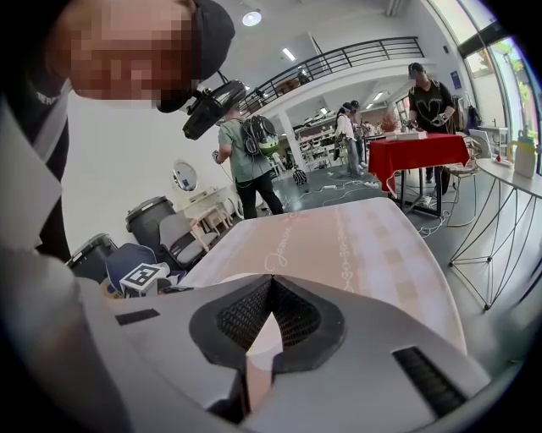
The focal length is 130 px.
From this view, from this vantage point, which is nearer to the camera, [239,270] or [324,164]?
[239,270]

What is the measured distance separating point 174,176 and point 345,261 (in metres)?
2.603

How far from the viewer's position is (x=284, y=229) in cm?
40.8

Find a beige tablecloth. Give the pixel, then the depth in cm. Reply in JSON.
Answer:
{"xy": [356, 246], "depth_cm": 23.6}

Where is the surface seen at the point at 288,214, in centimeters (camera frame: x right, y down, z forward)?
(5.8, 1.4, 49.4)

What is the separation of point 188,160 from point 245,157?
1737 mm

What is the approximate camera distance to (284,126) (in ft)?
12.638

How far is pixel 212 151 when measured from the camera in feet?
8.524

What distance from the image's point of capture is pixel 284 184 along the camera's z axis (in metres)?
3.974

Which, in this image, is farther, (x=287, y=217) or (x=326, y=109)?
(x=326, y=109)

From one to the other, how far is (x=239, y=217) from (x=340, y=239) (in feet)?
8.402

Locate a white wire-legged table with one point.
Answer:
[509,194]

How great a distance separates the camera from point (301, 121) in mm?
4959

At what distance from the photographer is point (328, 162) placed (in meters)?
4.543

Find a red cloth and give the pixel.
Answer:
(423,153)

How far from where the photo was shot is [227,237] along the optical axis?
51.3cm

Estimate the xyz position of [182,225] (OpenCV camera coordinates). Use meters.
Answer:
(-1.004, 0.163, 1.224)

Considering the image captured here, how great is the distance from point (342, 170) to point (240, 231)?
11.249 feet

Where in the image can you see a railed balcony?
(340, 60)

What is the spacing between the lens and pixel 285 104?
3.448 meters

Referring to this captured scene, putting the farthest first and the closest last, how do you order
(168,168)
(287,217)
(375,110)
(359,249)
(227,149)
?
(375,110) > (168,168) > (227,149) > (287,217) > (359,249)
